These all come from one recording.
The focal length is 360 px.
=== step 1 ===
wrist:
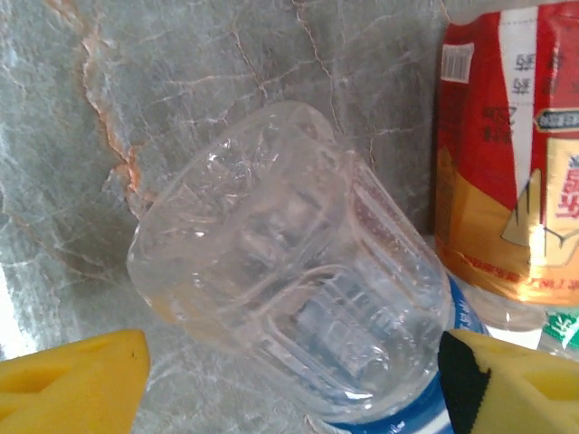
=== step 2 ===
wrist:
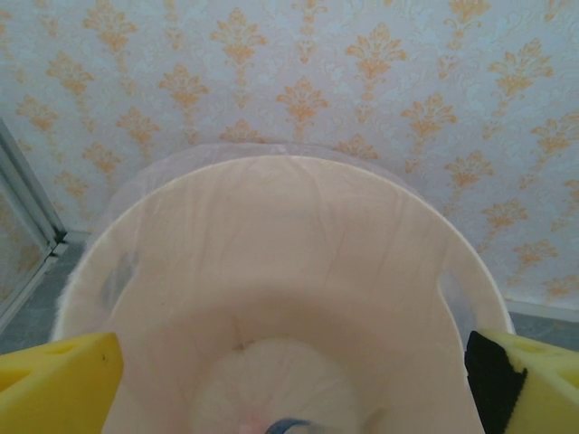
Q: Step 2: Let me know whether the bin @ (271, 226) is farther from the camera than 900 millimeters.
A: No
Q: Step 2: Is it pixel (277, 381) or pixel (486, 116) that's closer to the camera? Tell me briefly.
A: Weighing pixel (277, 381) against pixel (486, 116) for camera distance, the nearer is pixel (486, 116).
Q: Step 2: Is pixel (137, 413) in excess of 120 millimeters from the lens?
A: Yes
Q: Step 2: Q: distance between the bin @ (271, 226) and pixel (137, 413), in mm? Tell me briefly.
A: Going straight from the bin @ (271, 226) to pixel (137, 413) covers 193 millimeters.
